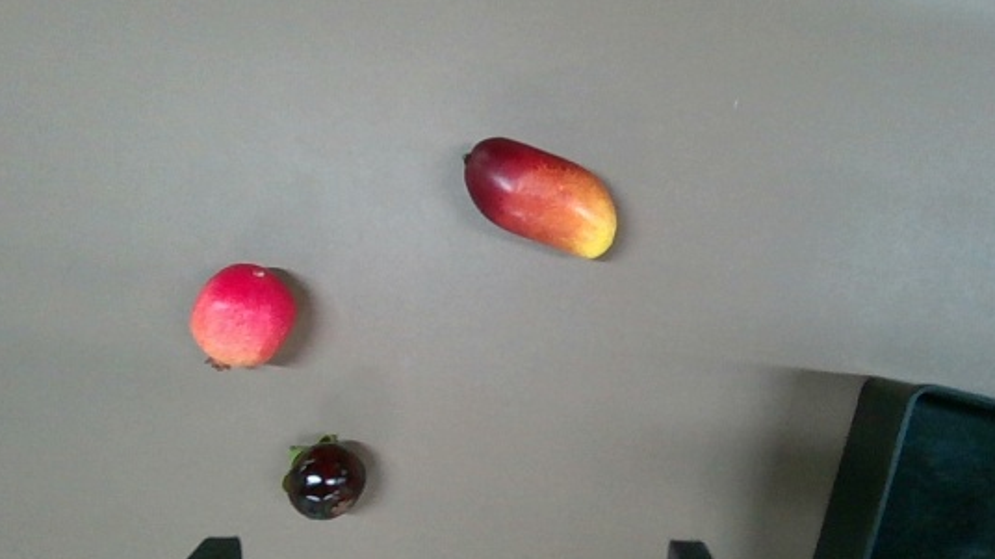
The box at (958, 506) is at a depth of 531 millimetres.
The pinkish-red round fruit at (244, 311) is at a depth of 534 millimetres.
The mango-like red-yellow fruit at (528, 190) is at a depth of 508 millimetres.
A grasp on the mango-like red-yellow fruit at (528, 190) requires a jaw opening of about 62 millimetres.
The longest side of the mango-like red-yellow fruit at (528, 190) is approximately 116 millimetres.
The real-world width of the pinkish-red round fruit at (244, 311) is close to 76 millimetres.
